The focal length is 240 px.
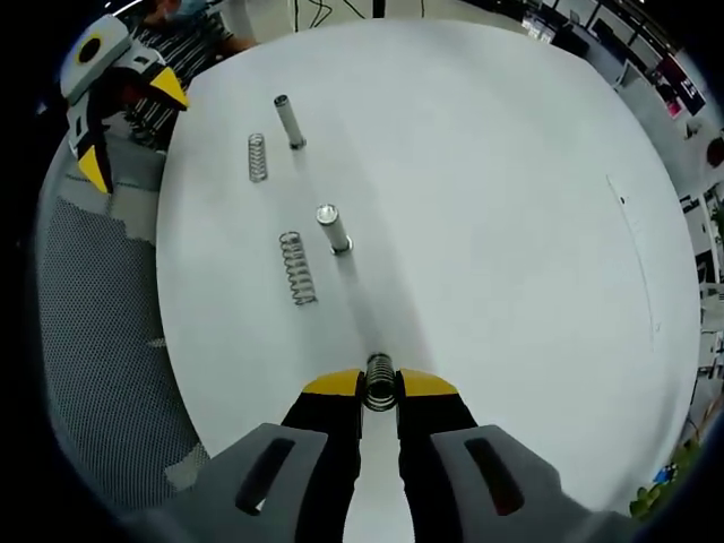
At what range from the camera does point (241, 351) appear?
0.157 meters

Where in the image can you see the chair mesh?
(102,372)

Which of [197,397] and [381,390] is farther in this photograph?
[197,397]

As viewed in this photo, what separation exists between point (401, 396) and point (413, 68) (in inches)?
13.39

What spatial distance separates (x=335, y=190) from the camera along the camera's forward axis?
0.183 m

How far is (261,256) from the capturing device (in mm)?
172

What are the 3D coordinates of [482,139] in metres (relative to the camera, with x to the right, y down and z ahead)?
(0.112, -0.130, 0.196)

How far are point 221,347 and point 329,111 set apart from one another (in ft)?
0.793

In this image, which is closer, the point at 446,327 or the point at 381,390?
the point at 381,390

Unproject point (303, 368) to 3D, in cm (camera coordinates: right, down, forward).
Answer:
(-4.7, 6.9, 15.5)

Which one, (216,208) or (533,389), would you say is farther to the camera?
(216,208)

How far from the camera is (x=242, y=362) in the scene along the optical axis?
0.155m

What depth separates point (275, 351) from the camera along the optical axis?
15.7 cm

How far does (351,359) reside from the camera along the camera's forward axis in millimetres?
156

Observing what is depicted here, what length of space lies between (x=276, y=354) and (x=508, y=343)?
173 mm

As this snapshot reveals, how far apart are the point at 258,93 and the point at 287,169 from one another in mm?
155

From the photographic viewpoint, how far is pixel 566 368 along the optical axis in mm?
148

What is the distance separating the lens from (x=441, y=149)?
0.191m

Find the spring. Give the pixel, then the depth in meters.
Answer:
(380, 379), 0.116 meters
